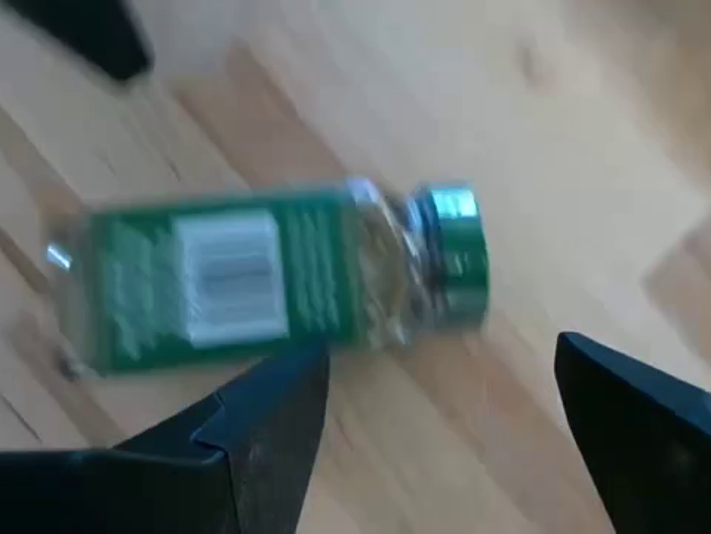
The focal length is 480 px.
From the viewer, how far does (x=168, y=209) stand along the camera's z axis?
120mm

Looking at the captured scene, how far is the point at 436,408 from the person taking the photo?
0.521 feet

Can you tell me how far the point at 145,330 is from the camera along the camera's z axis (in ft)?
0.380

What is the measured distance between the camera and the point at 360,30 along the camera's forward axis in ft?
0.575

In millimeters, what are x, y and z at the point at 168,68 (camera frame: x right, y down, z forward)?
(-63, -68, 169)

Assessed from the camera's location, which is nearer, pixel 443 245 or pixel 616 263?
pixel 443 245

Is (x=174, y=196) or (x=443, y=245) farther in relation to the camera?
(x=174, y=196)

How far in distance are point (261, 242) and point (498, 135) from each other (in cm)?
10.2

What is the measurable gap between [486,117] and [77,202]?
142 mm

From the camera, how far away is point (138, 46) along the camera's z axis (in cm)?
9.1

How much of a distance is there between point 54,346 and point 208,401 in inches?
4.24

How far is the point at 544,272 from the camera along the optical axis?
16.7 centimetres

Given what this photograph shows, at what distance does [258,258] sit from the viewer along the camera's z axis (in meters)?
0.119

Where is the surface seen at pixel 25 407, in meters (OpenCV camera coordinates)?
(-0.099, 0.042, 0.153)

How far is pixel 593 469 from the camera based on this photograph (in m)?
0.086

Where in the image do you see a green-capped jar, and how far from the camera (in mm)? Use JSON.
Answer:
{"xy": [265, 282], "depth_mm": 119}

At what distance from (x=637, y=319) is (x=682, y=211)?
0.047 meters

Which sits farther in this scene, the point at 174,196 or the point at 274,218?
the point at 174,196
